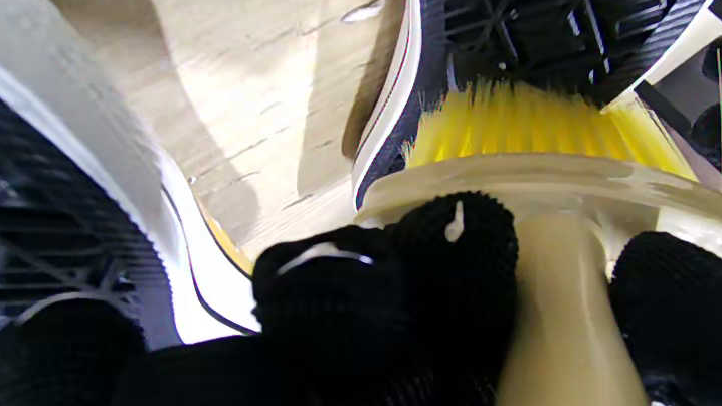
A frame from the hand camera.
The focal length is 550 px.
Query: i need the depth for point (533, 313)
A. 74 millimetres
B. 36 millimetres
C. 17 millimetres
Result: A
Query: what depth is point (301, 73) at
A. 125 millimetres
B. 532 millimetres
C. 328 millimetres
D. 202 millimetres
Result: D
Query: I need to know if point (616, 238) is closer than 130 millimetres to the camera.
A. Yes
B. No
Result: A
